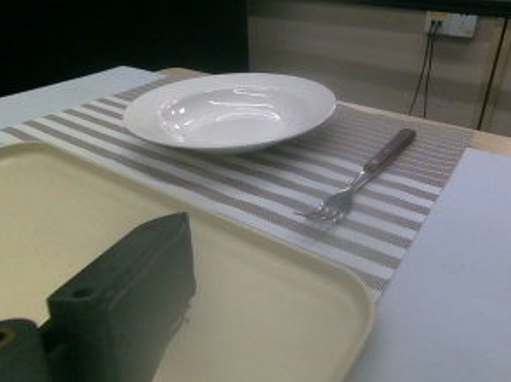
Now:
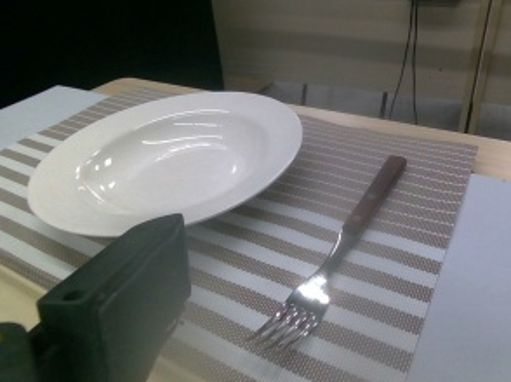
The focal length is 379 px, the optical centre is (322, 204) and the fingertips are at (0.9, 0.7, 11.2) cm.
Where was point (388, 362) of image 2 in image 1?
[394, 243]
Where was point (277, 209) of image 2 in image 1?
[310, 155]
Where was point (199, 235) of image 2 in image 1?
[249, 166]
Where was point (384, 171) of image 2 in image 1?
[398, 136]
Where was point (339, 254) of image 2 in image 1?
[360, 183]
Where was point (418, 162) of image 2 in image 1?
[424, 137]
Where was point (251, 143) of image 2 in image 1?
[292, 110]
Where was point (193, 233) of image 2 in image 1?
[245, 164]
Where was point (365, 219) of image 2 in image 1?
[381, 164]
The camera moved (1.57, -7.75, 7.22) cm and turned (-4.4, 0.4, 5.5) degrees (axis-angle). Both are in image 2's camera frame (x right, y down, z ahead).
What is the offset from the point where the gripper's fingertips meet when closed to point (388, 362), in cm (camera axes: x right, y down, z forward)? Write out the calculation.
In image 1: (394, 243)
Lens distortion: small
Without the rotation = (394, 243) rotated by (4.4, -0.4, -5.5) degrees = (393, 207)
Shift in y = 207 − 362 = -155 px
Pixels from centre = 207 − 204 = 3 px
Depth = (focal length × move down − pixels from centre × move ahead) ÷ shift = (379 × (-7.75) − 3 × 7.22) ÷ (-155) = (-2937.25 − 21.66) ÷ (-155) = -2958.91 ÷ (-155) = 19.1 cm
Right of the camera = (x − centre x) × depth ÷ focal length = (388 − 322) × 19.1 ÷ 379 = 3.3 cm
Down from the camera = (y − centre y) × depth ÷ focal length = (362 − 204) × 19.1 ÷ 379 = 8.0 cm
From the fingertips = (right, down, depth) − fingertips = (3.3, 8.0, 19.1) − (0.9, 0.7, 11.2) = (2.4, 7.3, 7.9) cm
Between the fingers? no
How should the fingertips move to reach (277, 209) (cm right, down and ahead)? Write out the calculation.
In image 1: (310, 155)
Lens distortion: small
Without the rotation = (310, 155) rotated by (4.4, -0.4, -5.5) degrees = (301, 127)
Shift in y = 127 − 209 = -82 px
Pixels from centre = 127 − 204 = -77 px
Depth = (focal length × move down − pixels from centre × move ahead) ÷ shift = (379 × (-7.75) − (-77) × 7.22) ÷ (-82) = (-2937.25 − (-555.94)) ÷ (-82) = -2381.31 ÷ (-82) = 29.0 cm
Right of the camera = (x − centre x) × depth ÷ focal length = (277 − 322) × 29.0 ÷ 379 = -3.4 cm
Down from the camera = (y − centre y) × depth ÷ focal length = (209 − 204) × 29.0 ÷ 379 = 0.4 cm
From the fingertips = (right, down, depth) − fingertips = (-3.4, 0.4, 29.0) − (0.9, 0.7, 11.2) = (-4.3, -0.3, 17.8) cm
Between the fingers? no
